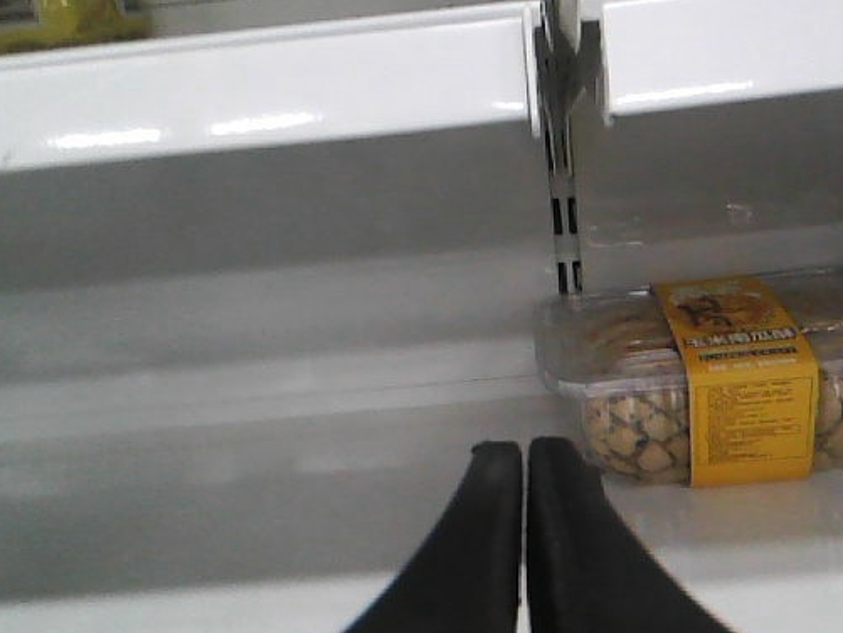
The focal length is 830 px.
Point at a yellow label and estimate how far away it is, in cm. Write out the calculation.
Location: (729, 379)
Opposite edges: (686, 389), (817, 364)
Apparent span = sqrt((817 - 686)^2 + (389 - 364)^2) = 133 px
Actual span: about 7.3 cm
Distance = focal length * actual span / apparent span = 830 * 7.3 / 133 = 45.6 cm
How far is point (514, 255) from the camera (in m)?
0.63
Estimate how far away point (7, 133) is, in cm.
24.6
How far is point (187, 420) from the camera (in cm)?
68.6
